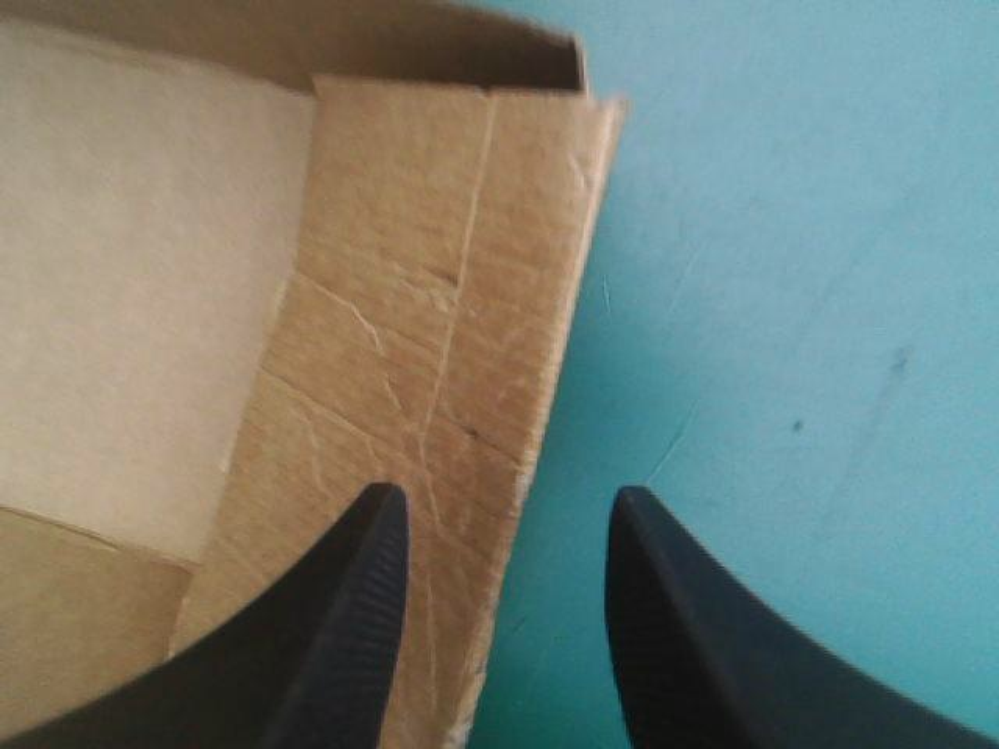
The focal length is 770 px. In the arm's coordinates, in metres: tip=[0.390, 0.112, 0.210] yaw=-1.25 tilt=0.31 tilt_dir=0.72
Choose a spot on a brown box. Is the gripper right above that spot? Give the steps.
Brown box: pixel (247, 164)
Spot straight below the gripper: (551, 406)
Gap right in the image ≈ -0.101 m
Gap up in the image ≈ 0.078 m
Image right, in the arm's axes = (cos(yaw), sin(yaw)) = (cos(-1.25), sin(-1.25)) = (0.315, -0.949)
Image up, in the arm's axes = (-sin(yaw), cos(yaw)) = (0.949, 0.315)
Move = gap right × image right + gap up × image up = -0.101 × (0.315, -0.949) + 0.078 × (0.949, 0.315) = (0.042, 0.120) m
Target = tip + move = (0.390, 0.112) + (0.042, 0.120) = (0.432, 0.232) m
Distance to move = √(0.042² + 0.120²) = 0.127 m
Lined up (within 0.02 m)? 0.127 ≥ 0.02, so no
